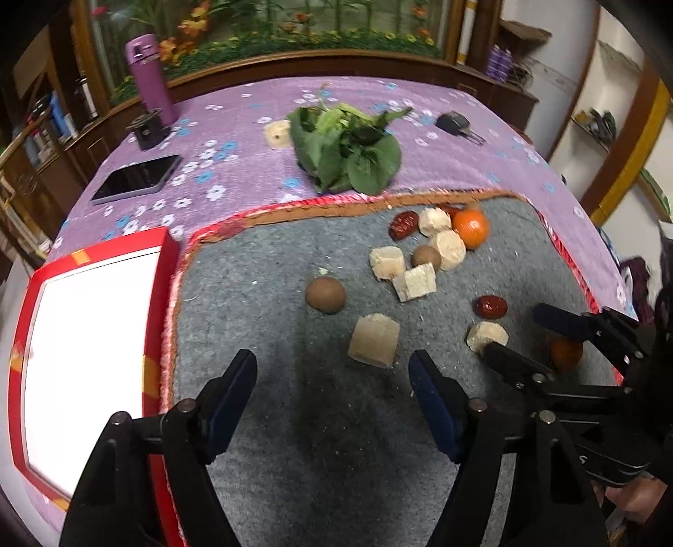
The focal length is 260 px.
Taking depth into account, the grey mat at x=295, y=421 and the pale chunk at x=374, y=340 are 2.7 inches apart.
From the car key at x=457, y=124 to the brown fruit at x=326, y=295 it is 14.1 inches.
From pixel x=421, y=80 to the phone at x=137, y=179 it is 53.8 inches.
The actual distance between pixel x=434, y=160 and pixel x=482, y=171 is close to 2.8 inches.
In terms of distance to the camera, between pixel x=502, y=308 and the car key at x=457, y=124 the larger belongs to the car key at x=457, y=124.
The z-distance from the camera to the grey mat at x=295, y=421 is 5.4 inches.
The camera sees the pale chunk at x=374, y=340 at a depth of 5.6 inches.
